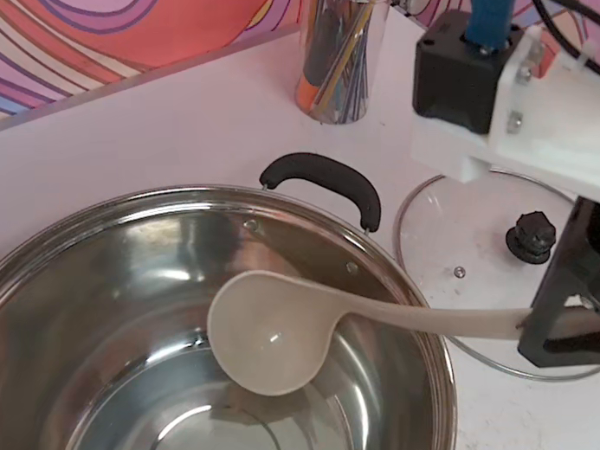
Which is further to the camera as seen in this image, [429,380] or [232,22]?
[232,22]

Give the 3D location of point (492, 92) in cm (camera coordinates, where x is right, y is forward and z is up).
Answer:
(6.5, 18.8, 4.1)

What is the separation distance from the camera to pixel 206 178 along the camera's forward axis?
574 millimetres

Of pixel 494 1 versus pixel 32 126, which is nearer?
pixel 494 1

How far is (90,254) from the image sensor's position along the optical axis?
36.9cm

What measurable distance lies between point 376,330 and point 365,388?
0.046 metres

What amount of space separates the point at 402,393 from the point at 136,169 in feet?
1.080

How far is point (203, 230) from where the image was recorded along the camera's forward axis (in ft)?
1.316

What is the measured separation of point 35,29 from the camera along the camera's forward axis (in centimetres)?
59.9

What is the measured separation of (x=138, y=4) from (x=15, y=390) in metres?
0.431

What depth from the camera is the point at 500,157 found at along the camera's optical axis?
7.59 inches

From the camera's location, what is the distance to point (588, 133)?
0.608ft

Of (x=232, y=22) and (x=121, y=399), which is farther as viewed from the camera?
(x=232, y=22)

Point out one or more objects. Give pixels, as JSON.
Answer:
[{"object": "cream-white ladle", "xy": [270, 335]}]

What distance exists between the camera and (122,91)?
0.668 meters

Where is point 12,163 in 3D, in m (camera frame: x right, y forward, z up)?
(-0.240, 0.557, 0.048)

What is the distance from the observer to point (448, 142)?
20.5 centimetres

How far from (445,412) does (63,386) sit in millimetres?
232
